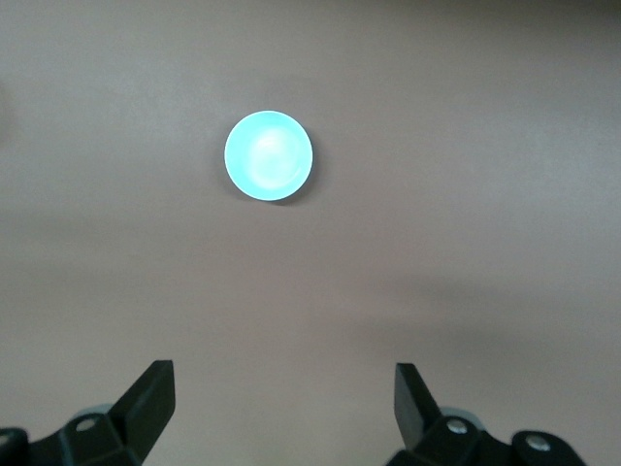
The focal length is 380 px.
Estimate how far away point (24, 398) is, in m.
0.615
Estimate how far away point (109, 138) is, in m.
0.553
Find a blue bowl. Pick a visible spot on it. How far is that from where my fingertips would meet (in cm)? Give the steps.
Where the fingertips would meet: pixel (288, 371), depth: about 16.4 cm
Blue bowl: pixel (268, 150), depth: about 54.9 cm
Ahead = object depth - fingertip depth = 54.9 - 16.4 = 38.5 cm
Right of the fingertips: about -5.5 cm
Down from the fingertips: about -18.2 cm
Total distance = sqrt(ahead^2 + right^2 + down^2) = sqrt(38.5^2 + (-5.5)^2 + (-18.2)^2) = 42.9 cm
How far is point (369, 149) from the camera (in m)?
0.549
